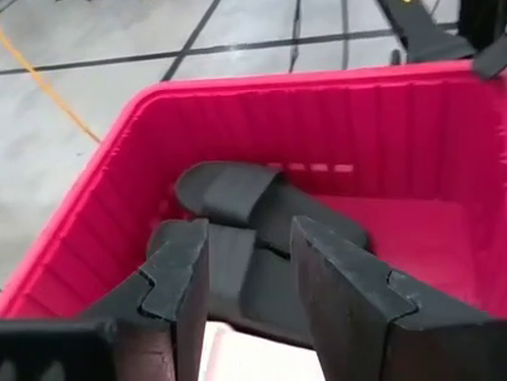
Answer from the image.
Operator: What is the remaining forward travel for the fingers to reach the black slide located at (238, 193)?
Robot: 0.366 m.
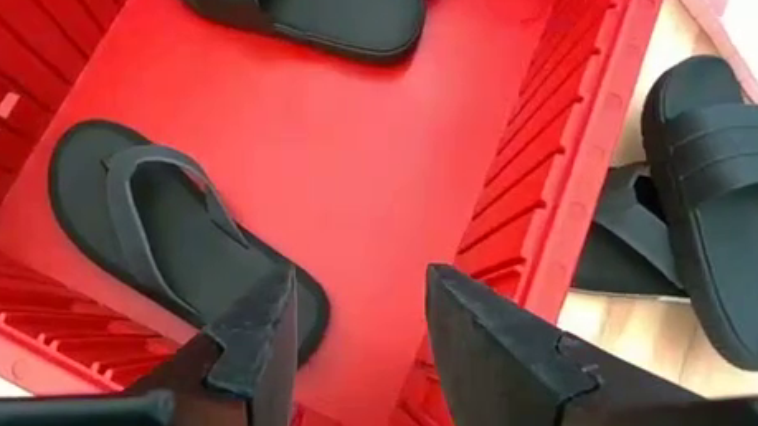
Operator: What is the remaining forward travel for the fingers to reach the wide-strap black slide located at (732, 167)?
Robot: 0.255 m.
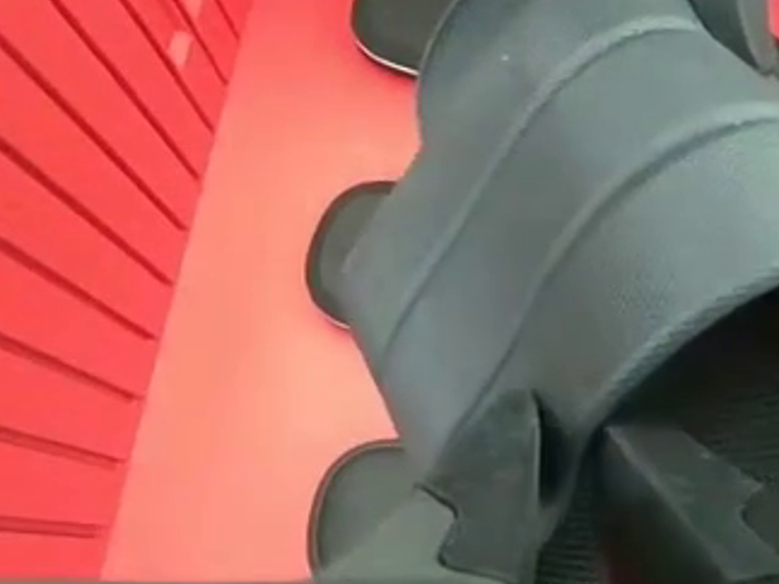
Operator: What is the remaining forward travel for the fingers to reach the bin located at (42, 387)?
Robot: 0.187 m.
